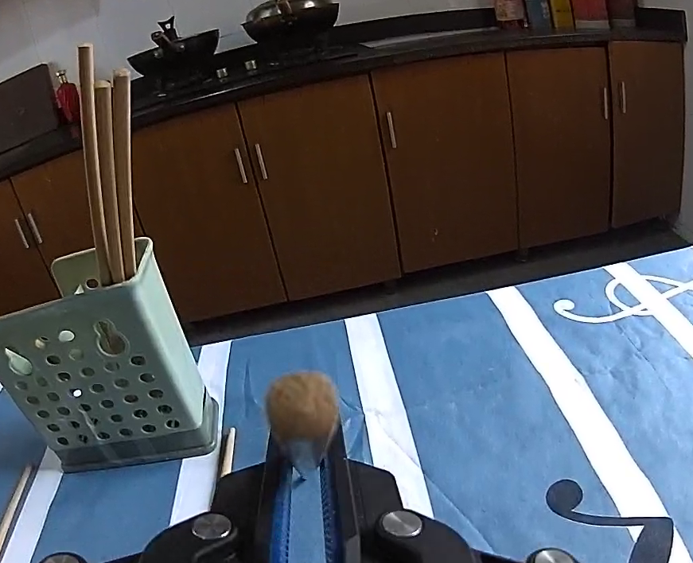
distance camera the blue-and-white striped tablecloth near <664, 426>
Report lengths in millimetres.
Estimated at 273 millimetres.
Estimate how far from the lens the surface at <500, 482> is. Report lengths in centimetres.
26.9 centimetres from the camera.
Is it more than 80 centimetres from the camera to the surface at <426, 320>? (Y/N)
N
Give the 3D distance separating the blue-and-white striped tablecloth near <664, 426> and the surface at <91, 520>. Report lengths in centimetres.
They're about 40.0 centimetres apart.
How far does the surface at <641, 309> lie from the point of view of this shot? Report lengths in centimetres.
That's 38.6 centimetres.
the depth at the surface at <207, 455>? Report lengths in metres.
0.325 metres, roughly.
